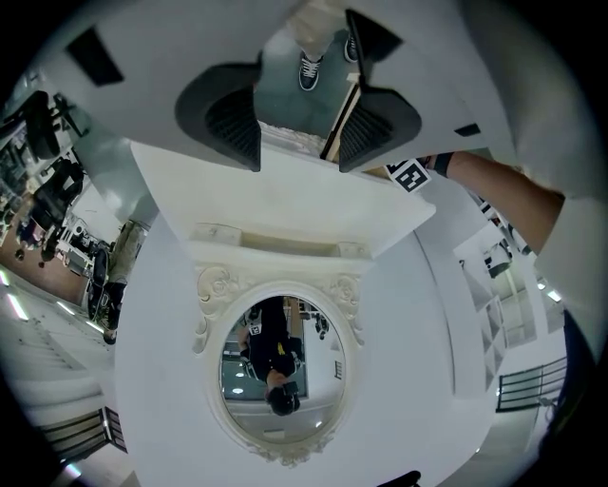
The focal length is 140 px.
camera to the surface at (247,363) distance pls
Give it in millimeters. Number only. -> 385
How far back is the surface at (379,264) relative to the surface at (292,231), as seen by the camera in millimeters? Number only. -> 272
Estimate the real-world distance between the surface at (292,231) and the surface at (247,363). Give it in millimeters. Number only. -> 490
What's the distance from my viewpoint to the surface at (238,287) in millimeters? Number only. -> 479
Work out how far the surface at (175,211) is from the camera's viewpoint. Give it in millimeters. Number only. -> 388
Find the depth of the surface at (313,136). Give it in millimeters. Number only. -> 422
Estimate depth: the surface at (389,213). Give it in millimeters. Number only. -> 463
